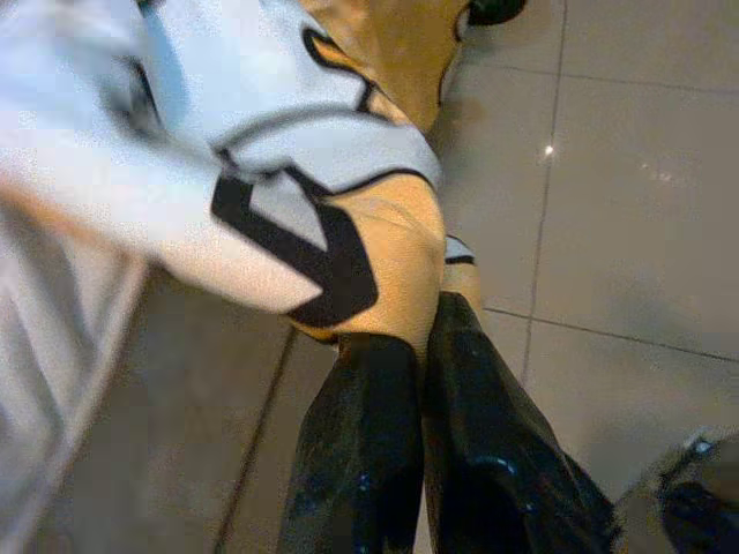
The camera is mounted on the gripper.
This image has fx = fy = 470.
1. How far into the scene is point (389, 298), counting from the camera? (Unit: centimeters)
Roughly 7.8 centimeters from the viewpoint.
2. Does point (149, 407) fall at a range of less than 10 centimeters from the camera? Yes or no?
No.
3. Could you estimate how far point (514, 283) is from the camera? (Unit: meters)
Estimated at 0.729 meters.
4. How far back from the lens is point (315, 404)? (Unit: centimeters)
Point (315, 404) sits about 7.0 centimeters away.
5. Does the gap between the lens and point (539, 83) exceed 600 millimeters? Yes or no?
Yes.
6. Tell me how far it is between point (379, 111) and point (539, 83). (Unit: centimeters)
Close to 87.3 centimeters.
